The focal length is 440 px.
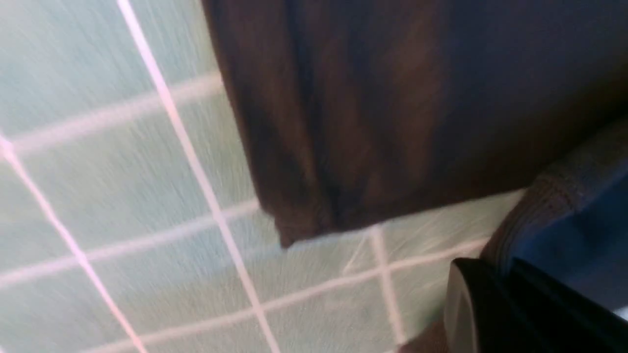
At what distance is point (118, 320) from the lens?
0.520 feet

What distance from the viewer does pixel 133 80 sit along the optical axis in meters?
0.115

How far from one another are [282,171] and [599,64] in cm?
9.3

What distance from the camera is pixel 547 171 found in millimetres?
127

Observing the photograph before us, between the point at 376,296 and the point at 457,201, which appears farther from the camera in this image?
the point at 376,296

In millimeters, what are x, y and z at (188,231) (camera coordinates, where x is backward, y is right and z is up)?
(-141, -41, -16)

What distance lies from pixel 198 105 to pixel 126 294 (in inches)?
2.97

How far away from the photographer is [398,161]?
133 millimetres

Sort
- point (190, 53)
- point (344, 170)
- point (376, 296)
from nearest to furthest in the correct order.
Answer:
point (190, 53)
point (344, 170)
point (376, 296)

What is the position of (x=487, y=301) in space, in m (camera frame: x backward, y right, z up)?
(-0.094, 0.036, -0.025)

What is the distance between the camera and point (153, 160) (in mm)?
128

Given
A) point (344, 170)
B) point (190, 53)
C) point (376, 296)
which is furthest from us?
point (376, 296)

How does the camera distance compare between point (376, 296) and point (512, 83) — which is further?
point (376, 296)

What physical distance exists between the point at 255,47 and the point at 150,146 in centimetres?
4.1

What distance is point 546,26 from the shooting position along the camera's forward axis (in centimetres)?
11.6

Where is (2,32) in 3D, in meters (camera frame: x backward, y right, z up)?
(-0.106, -0.075, 0.036)

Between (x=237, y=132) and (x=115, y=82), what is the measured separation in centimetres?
3.4

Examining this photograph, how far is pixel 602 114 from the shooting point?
12.9 cm

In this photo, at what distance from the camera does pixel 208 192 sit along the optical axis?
0.442ft

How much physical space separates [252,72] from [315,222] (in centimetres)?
5.1

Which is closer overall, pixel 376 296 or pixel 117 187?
pixel 117 187

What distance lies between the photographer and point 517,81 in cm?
12.3

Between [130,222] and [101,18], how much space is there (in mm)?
61
